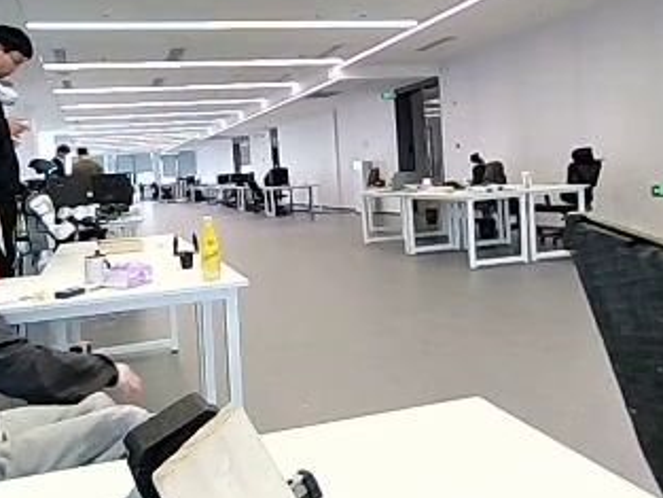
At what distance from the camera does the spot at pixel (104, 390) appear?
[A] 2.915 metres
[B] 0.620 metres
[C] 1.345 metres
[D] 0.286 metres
C
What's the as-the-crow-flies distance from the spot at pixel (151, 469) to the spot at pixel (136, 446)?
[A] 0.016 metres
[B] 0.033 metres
A
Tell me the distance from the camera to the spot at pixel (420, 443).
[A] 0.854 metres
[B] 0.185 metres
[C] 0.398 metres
A
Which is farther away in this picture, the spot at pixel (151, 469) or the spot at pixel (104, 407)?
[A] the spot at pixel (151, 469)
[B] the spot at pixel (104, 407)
B
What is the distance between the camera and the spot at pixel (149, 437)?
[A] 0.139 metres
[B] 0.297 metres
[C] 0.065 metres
B
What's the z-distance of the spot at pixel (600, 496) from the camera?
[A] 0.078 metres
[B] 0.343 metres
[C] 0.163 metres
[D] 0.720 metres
D
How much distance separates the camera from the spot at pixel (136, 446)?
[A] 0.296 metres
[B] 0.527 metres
A
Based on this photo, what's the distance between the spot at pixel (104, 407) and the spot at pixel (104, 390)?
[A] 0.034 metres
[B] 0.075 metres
A
